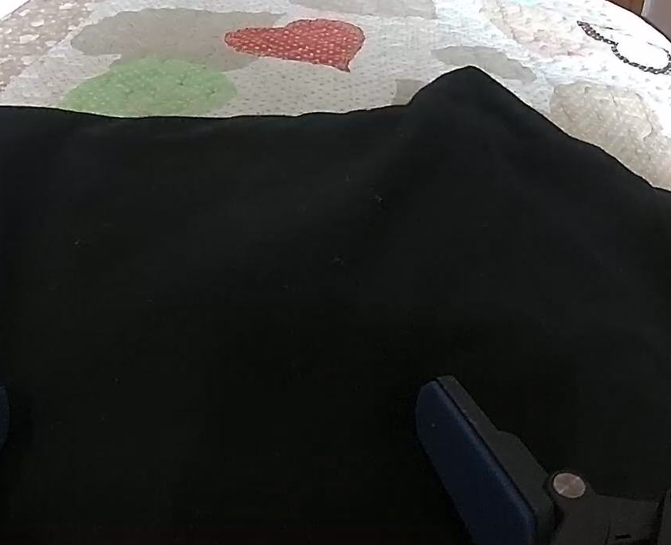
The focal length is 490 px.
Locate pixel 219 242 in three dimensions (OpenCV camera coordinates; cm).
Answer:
(-3.2, -0.9, 13.3)

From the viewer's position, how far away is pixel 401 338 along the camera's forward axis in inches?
4.79

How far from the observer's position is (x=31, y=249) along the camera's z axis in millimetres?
116

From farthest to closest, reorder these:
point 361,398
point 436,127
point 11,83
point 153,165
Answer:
point 11,83 > point 436,127 > point 153,165 > point 361,398

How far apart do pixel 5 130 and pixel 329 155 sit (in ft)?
0.386

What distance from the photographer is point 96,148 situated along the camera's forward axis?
0.152 meters

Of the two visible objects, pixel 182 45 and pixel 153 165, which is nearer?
pixel 153 165

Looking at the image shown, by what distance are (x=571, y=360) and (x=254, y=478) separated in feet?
0.290

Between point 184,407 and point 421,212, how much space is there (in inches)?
3.66

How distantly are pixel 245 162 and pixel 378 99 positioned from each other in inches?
4.23

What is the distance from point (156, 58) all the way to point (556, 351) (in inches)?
10.32

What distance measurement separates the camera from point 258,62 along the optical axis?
0.853 feet

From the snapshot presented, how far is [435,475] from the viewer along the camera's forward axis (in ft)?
0.339

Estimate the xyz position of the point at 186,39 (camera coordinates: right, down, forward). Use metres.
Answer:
(-0.091, -0.152, 0.279)

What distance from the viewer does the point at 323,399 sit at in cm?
10.9

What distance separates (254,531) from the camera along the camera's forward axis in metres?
0.089

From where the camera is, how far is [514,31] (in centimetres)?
34.2

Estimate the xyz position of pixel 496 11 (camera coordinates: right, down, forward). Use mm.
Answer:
(154, -218, 366)

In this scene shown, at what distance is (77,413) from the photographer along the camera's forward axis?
9.4cm

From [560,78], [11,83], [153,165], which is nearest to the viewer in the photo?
[153,165]

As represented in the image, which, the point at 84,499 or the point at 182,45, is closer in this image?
the point at 84,499

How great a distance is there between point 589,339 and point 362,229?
0.253 ft

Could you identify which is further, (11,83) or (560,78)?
(560,78)
